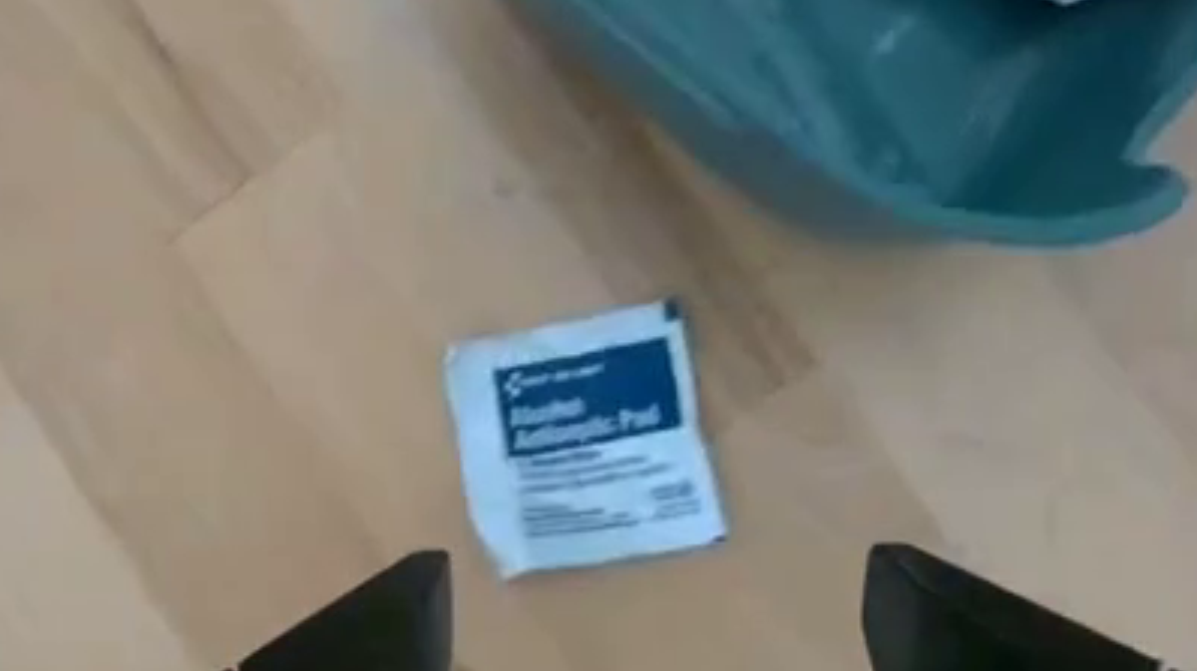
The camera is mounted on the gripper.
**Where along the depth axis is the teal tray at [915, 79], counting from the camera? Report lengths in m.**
The camera is 0.186 m from the teal tray at [915, 79].

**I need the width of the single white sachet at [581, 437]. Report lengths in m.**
I'd say 0.046 m.

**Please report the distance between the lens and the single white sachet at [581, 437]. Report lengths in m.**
Estimated at 0.187 m.

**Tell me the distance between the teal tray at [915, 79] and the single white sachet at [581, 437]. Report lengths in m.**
0.094 m or so.

